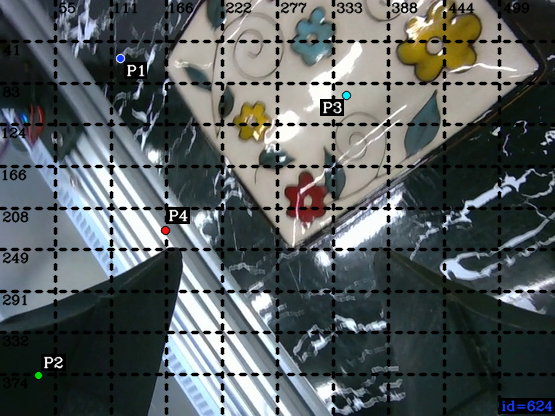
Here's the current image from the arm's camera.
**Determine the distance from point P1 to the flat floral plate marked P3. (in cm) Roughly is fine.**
25 cm.

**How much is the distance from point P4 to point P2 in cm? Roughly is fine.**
33 cm.

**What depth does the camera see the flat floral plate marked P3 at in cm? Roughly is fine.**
25 cm.

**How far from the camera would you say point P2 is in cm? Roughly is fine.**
6 cm.

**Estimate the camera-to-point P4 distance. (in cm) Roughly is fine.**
38 cm.

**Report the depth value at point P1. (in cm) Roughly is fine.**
35 cm.

